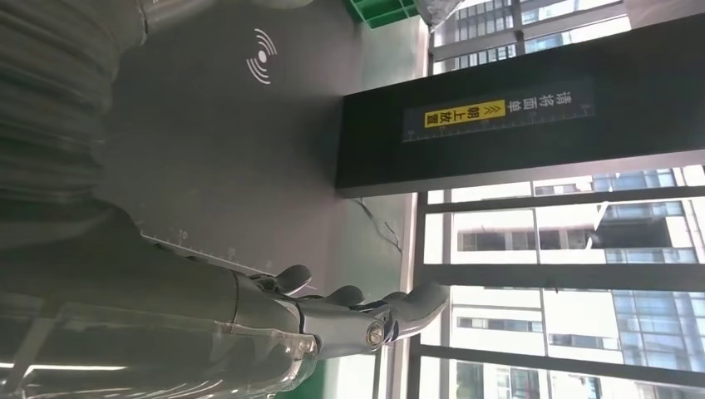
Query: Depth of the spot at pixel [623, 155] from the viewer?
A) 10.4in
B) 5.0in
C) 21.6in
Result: A)
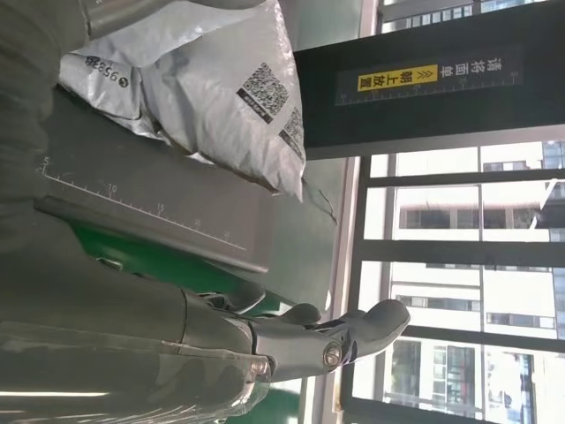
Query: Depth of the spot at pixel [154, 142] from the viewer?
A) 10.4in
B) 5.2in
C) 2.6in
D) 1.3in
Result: A)
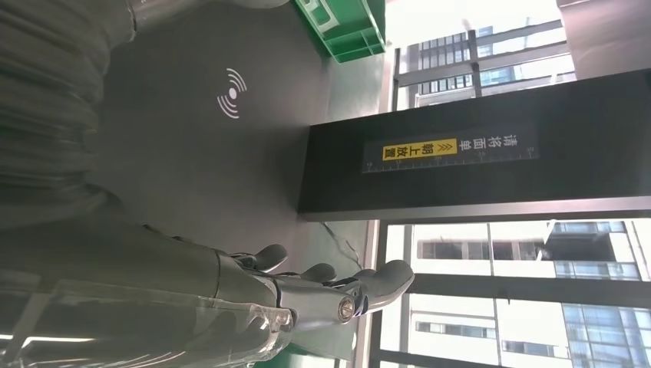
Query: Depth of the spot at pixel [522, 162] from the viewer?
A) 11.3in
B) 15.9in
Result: A)
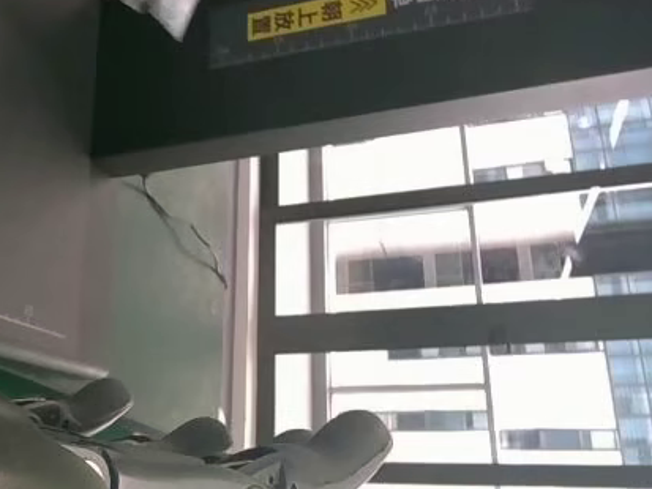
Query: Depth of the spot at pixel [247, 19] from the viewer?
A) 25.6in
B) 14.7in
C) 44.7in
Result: B)
